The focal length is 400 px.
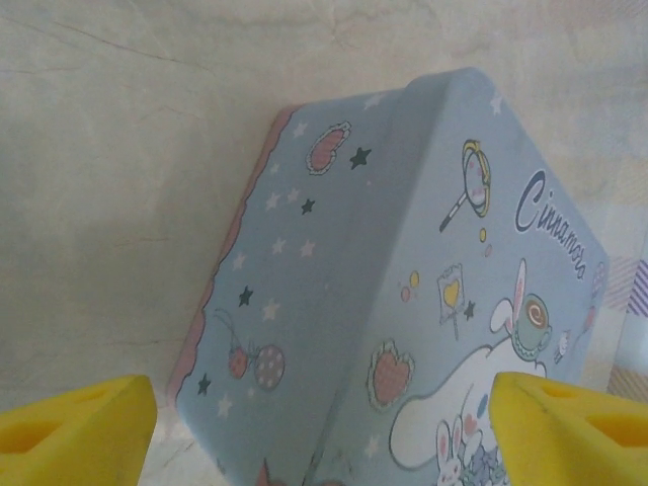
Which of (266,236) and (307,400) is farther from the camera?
(266,236)

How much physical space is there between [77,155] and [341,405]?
0.317ft

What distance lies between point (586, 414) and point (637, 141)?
21.53 inches

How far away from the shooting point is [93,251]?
116mm

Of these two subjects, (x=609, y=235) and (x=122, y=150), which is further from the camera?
(x=609, y=235)

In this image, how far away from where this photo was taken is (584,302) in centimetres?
18.1

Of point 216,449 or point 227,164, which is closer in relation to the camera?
point 216,449

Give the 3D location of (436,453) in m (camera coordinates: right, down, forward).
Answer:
(0.035, 0.061, 0.115)

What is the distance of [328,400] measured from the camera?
85mm

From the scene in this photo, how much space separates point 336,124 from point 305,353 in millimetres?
67

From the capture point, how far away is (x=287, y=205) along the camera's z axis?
0.400 ft

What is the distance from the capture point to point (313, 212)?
111 millimetres

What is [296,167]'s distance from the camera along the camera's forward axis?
12.6 centimetres

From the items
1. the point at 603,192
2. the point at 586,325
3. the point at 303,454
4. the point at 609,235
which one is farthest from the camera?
the point at 609,235

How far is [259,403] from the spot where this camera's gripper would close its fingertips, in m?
0.017

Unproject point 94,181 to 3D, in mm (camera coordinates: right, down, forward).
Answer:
(-64, -18, 113)

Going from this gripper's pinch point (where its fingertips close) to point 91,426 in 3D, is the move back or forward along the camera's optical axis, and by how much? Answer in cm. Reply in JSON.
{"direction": "back", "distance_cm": 2.4}

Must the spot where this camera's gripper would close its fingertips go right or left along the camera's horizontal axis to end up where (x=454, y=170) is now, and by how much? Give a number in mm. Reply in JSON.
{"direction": "right", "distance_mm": 32}

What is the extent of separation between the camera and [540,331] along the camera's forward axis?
0.151 m

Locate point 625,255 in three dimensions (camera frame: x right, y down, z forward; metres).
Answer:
(0.407, 0.015, 0.521)

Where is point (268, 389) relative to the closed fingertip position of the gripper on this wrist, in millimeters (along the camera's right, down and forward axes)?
(-13, 1, 6)

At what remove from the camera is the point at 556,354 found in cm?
16.8

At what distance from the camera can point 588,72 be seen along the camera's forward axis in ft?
1.115

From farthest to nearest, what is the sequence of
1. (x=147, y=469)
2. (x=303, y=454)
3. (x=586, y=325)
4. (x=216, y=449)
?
(x=586, y=325)
(x=147, y=469)
(x=216, y=449)
(x=303, y=454)

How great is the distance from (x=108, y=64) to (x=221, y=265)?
0.227ft

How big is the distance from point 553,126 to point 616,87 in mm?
153

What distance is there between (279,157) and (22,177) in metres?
0.073
